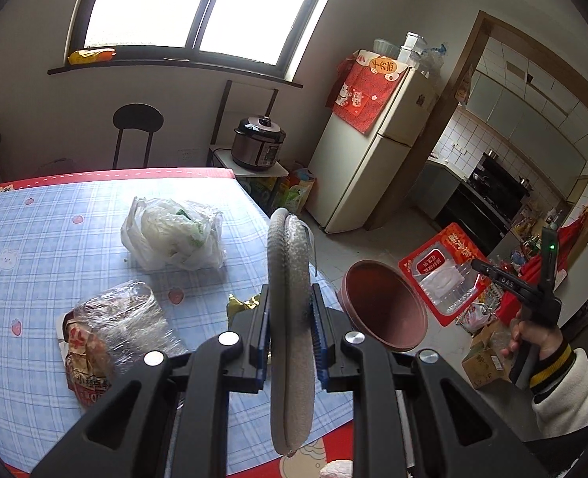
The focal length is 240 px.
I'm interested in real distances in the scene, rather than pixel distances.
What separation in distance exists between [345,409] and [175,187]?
0.559m

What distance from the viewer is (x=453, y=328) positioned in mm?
1639

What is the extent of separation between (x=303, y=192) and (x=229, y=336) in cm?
168.3

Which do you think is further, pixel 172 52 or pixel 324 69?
pixel 324 69

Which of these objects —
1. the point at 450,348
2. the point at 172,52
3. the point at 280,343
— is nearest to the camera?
the point at 280,343

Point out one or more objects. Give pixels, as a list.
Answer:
- bench (52, 233)

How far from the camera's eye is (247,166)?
4.269 feet

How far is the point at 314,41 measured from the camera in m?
1.218

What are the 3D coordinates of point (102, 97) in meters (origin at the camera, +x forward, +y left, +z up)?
(0.773, 0.962, 0.703)

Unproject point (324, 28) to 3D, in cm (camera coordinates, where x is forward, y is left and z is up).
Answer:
(116.2, -21.0, 140.3)

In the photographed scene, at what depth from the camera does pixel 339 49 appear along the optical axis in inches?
52.95

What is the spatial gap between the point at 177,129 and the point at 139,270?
3.944 ft

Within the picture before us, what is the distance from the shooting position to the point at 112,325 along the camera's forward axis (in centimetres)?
18.6

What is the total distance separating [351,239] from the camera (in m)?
1.991

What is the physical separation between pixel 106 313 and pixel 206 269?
21.2 centimetres

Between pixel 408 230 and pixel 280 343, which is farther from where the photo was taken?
pixel 408 230

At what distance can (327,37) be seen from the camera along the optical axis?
1230 mm

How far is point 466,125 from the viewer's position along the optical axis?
2.657m
